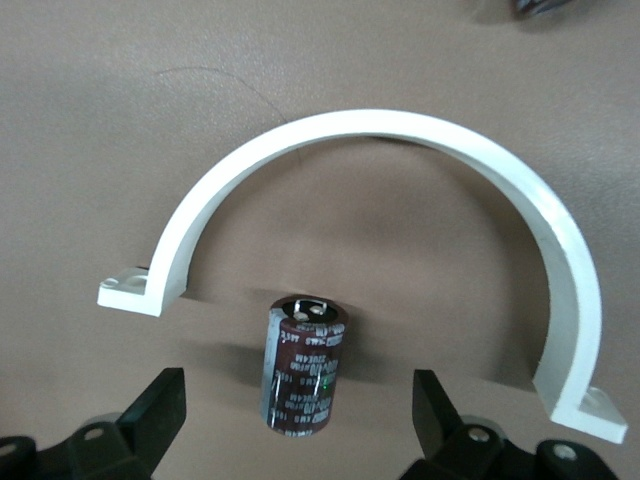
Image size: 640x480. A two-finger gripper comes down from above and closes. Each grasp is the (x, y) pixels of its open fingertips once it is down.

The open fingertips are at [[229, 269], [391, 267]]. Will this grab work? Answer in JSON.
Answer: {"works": false, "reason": "misses"}

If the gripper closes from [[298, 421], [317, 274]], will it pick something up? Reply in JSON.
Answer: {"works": true}

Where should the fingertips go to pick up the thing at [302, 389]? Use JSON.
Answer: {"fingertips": [[244, 341], [366, 363]]}

